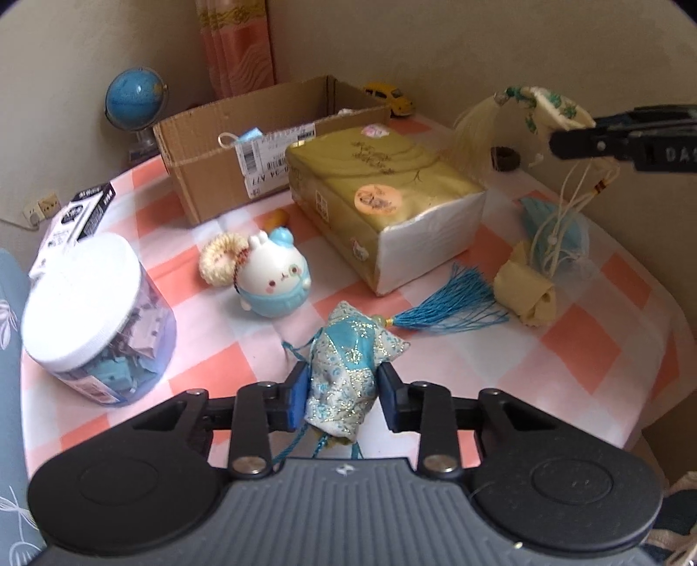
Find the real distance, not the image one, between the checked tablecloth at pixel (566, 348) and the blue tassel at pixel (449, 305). 93 mm
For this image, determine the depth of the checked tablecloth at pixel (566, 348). 185 mm
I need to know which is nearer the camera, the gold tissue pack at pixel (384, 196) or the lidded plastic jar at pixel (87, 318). the lidded plastic jar
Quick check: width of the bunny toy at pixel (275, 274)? 47 mm
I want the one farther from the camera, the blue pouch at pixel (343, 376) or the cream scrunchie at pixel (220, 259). the cream scrunchie
